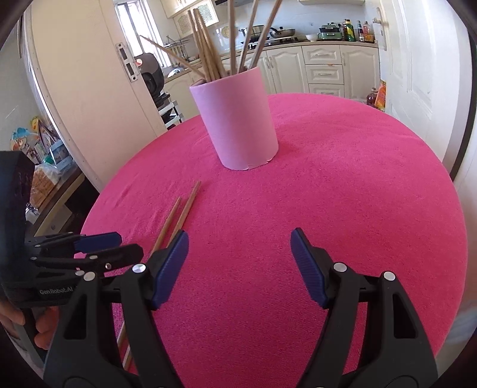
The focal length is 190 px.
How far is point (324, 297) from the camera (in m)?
0.060
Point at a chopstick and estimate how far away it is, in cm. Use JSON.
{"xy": [262, 39], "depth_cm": 14.4}
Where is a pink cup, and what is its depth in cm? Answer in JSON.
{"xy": [232, 105], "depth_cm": 16.8}
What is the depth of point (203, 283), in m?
0.123
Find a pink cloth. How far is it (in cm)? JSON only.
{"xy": [370, 194], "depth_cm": 13.4}
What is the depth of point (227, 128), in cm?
18.6
